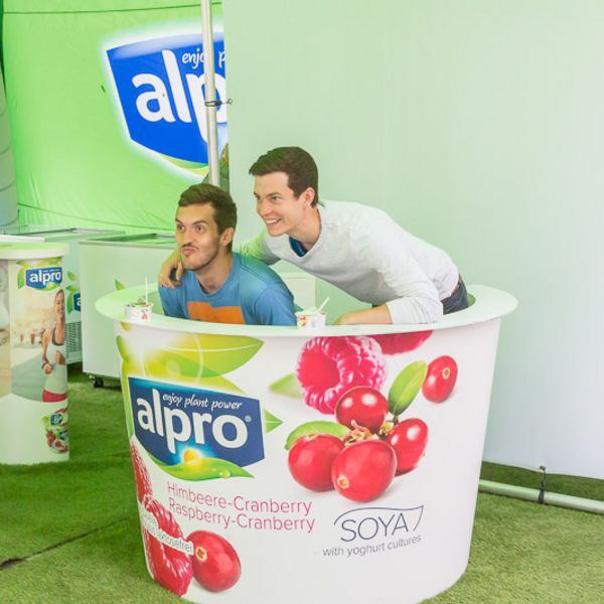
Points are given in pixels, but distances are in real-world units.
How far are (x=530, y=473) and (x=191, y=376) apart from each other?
1.57 meters

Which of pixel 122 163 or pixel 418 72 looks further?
pixel 122 163

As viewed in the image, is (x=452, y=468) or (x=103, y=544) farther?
(x=103, y=544)

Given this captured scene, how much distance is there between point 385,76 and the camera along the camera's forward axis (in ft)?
9.71

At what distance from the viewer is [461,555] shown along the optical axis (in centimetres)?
239

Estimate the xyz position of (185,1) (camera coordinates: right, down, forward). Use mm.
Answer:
(-527, -1361, 4516)

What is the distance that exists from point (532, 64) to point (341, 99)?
59cm

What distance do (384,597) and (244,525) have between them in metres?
0.36

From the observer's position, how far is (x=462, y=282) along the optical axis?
2.55 metres

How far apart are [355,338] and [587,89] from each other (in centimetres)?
115

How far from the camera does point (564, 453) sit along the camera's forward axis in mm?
2928

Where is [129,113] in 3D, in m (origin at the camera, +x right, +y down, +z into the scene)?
(-0.84, -0.92, 4.87)

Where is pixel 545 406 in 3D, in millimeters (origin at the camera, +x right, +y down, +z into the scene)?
(713, 306, 2926)

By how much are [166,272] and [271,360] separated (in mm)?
576

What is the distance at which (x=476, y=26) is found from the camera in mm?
2807

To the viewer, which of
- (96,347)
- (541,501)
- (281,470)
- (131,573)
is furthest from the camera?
(96,347)

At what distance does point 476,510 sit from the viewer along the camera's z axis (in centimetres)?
289

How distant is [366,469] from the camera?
6.91 ft

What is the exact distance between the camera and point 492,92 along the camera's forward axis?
9.25ft

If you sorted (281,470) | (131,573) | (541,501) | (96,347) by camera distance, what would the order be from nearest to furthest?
(281,470) → (131,573) → (541,501) → (96,347)

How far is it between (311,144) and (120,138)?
2.08m

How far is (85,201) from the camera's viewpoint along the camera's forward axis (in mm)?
5238
